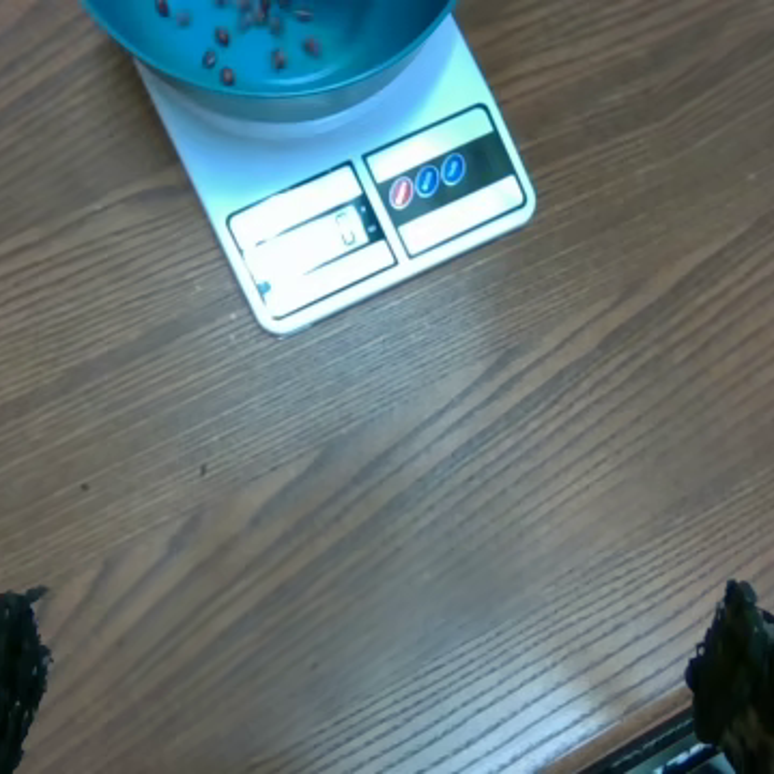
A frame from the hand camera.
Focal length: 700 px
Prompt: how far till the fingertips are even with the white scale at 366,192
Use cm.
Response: 27.7 centimeters

